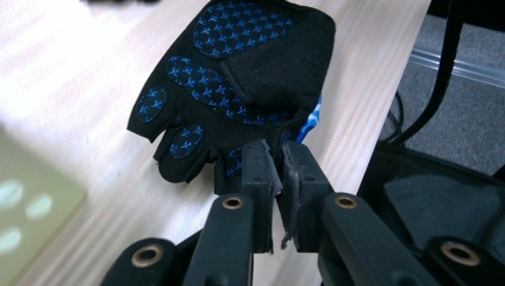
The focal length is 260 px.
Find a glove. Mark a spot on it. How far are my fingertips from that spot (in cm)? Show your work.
Where the fingertips would meet: pixel (274, 160), depth ≈ 11.4 cm
Glove: pixel (230, 93), depth ≈ 10.7 cm
Ahead = object depth − fingertip depth = 10.7 − 11.4 = -0.7 cm
Right of the fingertips ≈ -1.9 cm
Down from the fingertips ≈ -2.8 cm
Distance = √(ahead² + right² + down²) = √((-0.7)² + (-1.9)² + (-2.8)²) = 3.5 cm
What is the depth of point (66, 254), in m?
0.116
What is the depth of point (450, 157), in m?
0.813
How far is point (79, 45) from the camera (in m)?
0.189
